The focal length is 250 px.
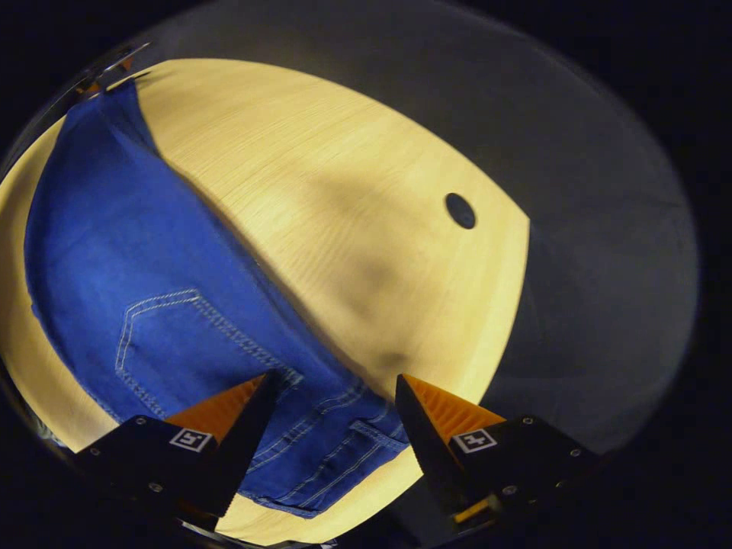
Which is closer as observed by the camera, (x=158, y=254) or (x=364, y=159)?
(x=158, y=254)

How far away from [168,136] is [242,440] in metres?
0.325

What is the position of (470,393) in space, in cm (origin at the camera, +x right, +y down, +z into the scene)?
(12.3, 14.8, 22.7)

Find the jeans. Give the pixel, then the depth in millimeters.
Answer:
(148, 290), 125 millimeters

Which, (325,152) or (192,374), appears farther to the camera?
(325,152)

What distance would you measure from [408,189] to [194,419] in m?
0.301

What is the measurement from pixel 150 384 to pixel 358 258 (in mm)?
207

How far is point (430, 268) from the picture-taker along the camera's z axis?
242 mm

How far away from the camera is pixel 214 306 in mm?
149

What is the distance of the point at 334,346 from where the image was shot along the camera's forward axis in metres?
0.182

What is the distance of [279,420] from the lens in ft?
0.471

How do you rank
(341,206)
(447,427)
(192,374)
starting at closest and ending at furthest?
(447,427)
(192,374)
(341,206)

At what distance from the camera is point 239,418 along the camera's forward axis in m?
0.085

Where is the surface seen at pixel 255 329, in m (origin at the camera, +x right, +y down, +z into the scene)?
(-0.077, 0.045, 0.156)

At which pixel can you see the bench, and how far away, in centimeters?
(338, 175), 23.0 centimeters

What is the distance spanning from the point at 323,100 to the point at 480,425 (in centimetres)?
43.2

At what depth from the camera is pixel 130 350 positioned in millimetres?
104

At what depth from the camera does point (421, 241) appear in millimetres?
249

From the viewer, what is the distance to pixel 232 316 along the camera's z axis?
0.499 feet
